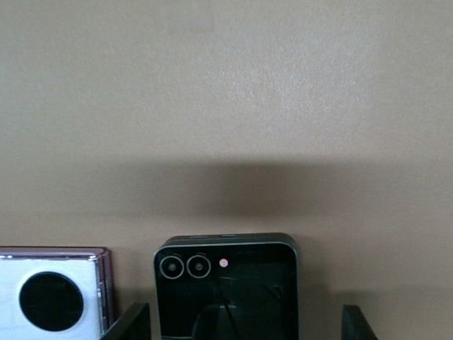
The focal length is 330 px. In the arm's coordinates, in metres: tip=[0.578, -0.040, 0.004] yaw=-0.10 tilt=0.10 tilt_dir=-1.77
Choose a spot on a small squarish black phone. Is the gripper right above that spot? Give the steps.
Small squarish black phone: pixel (227, 311)
Spot straight below the gripper: (246, 312)
Offset right in the picture ≈ -0.008 m
Offset up in the picture ≈ 0.004 m
Picture right, in the arm's axes = (cos(yaw), sin(yaw)) = (cos(-0.10), sin(-0.10)) = (0.995, -0.100)
Picture up, in the arm's axes = (-sin(yaw), cos(yaw)) = (0.100, 0.995)
Move = offset right × picture right + offset up × picture up = -0.008 × (0.995, -0.100) + 0.004 × (0.100, 0.995) = (-0.008, 0.005) m
Target = tip + move = (0.578, -0.040) + (-0.008, 0.005) = (0.570, -0.035) m
Distance to move = √((-0.008)² + 0.005²) = 0.009 m
Lined up (within 0.02 m)? 0.009 < 0.02, so yes
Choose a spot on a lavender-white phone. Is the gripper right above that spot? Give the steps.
Lavender-white phone: pixel (50, 308)
Spot straight below the gripper: (246, 312)
Offset right in the picture ≈ -0.098 m
Offset up in the picture ≈ 0.005 m
Picture right, in the arm's axes = (cos(yaw), sin(yaw)) = (cos(-0.10), sin(-0.10)) = (0.995, -0.100)
Picture up, in the arm's axes = (-sin(yaw), cos(yaw)) = (0.100, 0.995)
Move = offset right × picture right + offset up × picture up = -0.098 × (0.995, -0.100) + 0.005 × (0.100, 0.995) = (-0.097, 0.015) m
Target = tip + move = (0.578, -0.040) + (-0.097, 0.015) = (0.481, -0.025) m
Distance to move = √((-0.097)² + 0.015²) = 0.098 m
Lined up (within 0.02 m)? 0.098 ≥ 0.02, so no
